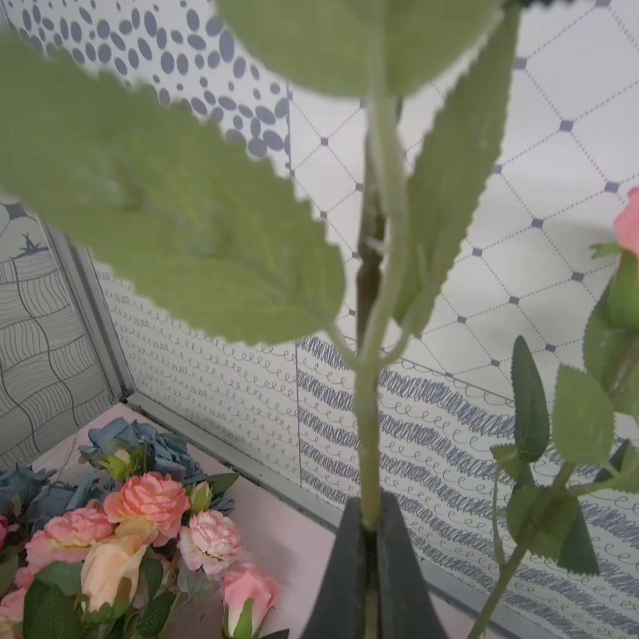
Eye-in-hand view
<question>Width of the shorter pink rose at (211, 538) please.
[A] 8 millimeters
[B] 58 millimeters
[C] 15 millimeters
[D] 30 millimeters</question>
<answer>B</answer>
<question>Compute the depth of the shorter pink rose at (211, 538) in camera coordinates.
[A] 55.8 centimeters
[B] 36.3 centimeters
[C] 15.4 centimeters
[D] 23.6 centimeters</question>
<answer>B</answer>
